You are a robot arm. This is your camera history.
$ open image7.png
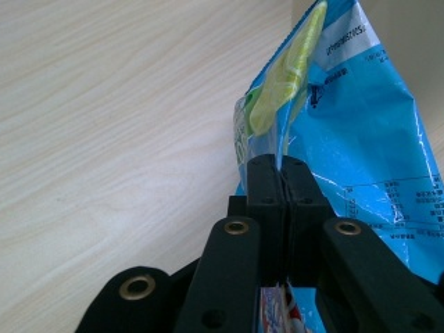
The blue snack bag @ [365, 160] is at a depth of 13.3 cm.
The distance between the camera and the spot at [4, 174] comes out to 23.7 cm.
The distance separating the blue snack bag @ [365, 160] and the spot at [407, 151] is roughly 1.9 cm.
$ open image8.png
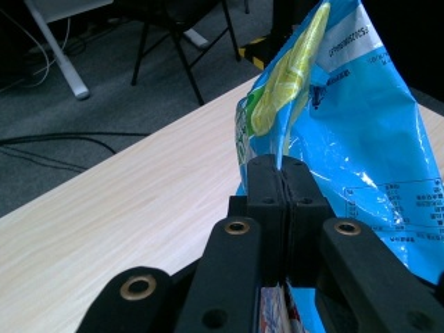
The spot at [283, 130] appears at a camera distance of 10.3 cm.
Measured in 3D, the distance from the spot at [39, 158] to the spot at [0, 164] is 16.6 cm.
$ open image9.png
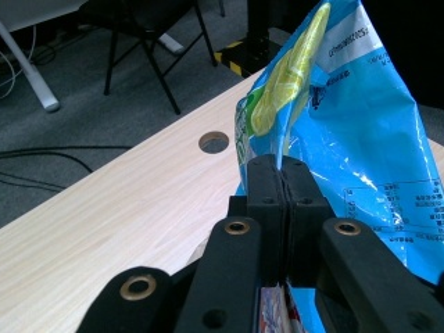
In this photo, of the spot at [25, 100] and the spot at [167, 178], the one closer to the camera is the spot at [167, 178].
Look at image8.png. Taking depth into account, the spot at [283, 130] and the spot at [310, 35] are 3.5 cm apart.
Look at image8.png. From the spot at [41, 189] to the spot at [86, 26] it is 129.2 cm.
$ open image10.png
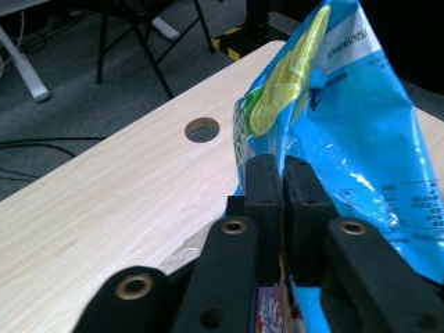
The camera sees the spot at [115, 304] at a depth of 5.6 cm.
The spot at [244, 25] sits 156.7 cm from the camera.
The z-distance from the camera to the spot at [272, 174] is 9.4 cm.
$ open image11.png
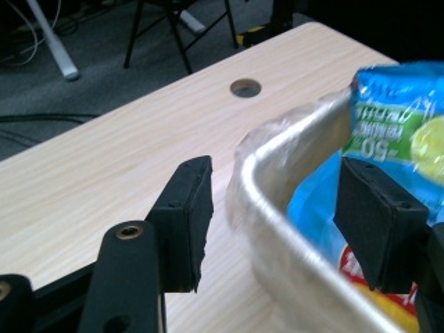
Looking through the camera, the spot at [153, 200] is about 35.6 cm away.
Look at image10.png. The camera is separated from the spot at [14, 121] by 145.4 cm.
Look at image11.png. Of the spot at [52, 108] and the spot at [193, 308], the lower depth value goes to the spot at [193, 308].
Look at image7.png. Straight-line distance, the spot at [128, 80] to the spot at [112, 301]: 23.3 cm.
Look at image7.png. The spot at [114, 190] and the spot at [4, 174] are 8.7 cm apart.
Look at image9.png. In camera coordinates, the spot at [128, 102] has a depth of 157.3 cm.
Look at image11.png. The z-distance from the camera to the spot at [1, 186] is 38.5 cm.
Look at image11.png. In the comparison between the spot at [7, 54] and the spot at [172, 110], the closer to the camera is the spot at [172, 110].
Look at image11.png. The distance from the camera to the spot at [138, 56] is 167.9 cm.
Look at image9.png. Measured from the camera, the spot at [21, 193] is 128.2 cm away.
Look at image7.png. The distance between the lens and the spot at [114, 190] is 21.9 cm.
